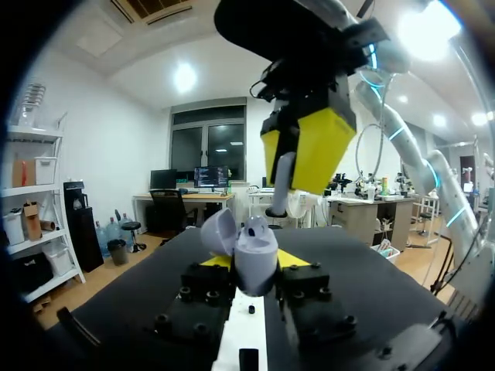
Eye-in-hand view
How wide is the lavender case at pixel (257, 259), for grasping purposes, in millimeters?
25 mm wide.
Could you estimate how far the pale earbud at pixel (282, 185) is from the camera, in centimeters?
8.2 cm from the camera.
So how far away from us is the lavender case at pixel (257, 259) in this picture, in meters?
Somewhere near 0.084 m.
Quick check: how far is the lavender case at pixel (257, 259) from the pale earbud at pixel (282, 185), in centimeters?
I get 4.2 cm.
